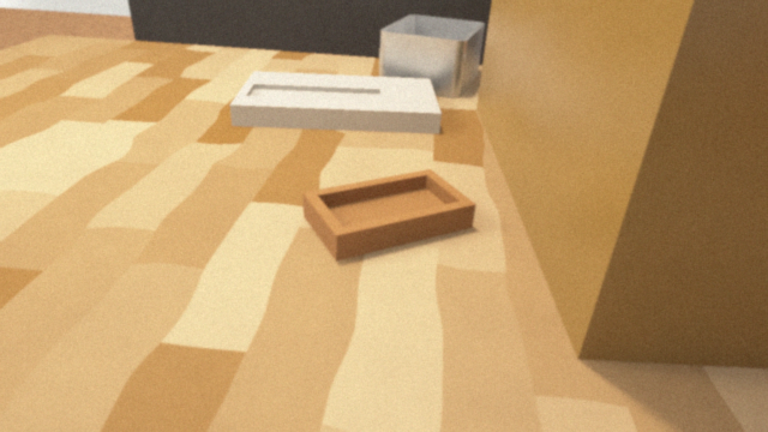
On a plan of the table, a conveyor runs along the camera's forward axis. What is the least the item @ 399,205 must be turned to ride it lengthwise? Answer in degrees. 61°
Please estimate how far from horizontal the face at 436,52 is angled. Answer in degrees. 90°
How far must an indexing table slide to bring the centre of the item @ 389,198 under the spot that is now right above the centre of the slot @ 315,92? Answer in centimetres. 23.7 cm
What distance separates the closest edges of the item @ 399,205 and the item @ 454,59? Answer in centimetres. 24.9 cm
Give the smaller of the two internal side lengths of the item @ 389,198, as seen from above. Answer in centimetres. 4.5 cm
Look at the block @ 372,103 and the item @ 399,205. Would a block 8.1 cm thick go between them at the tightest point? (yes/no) yes
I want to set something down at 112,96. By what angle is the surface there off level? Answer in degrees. 0°
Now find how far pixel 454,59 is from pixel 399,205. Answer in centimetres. 29.7 cm
